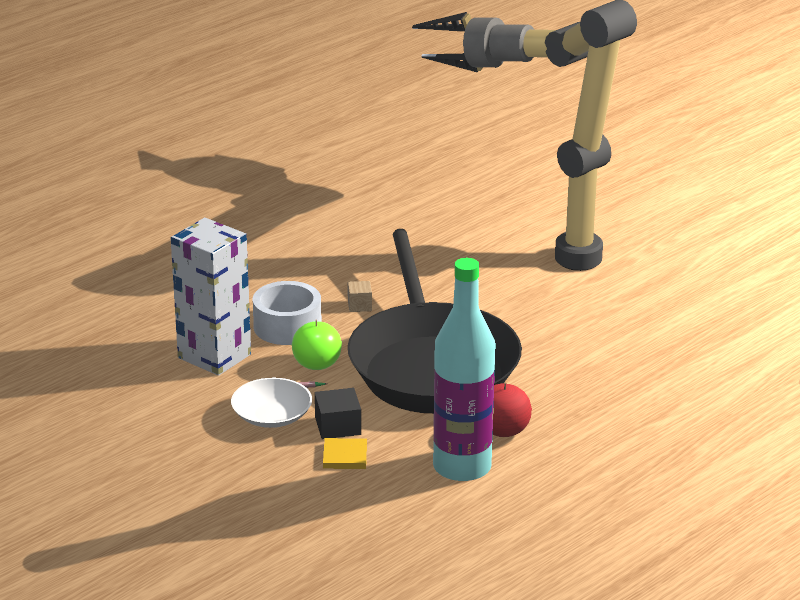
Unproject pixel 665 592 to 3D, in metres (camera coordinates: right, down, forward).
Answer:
(0.317, 0.350, 2.526)

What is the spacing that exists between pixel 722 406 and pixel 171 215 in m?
0.955

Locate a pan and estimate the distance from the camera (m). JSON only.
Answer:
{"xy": [408, 343], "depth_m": 2.991}

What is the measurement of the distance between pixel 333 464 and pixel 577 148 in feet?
2.124

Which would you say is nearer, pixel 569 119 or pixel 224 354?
pixel 224 354

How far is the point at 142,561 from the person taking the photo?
2.573 meters

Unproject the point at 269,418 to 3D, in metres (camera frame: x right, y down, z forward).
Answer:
(-0.175, 0.159, 2.830)

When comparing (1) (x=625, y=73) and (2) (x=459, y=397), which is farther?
(1) (x=625, y=73)

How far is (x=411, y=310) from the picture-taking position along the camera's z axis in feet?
9.850

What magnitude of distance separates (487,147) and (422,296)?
1.863 ft

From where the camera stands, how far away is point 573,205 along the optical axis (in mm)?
3135

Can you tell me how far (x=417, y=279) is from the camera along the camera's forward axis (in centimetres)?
304.8

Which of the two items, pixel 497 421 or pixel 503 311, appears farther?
pixel 503 311

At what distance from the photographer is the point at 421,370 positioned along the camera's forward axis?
2932mm

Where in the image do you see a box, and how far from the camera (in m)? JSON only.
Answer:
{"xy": [211, 295], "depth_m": 2.861}

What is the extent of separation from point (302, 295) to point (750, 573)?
81.9cm

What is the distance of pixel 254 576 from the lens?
2.549 metres

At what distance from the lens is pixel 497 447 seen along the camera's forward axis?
2781 mm

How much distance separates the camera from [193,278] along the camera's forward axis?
9.413 ft
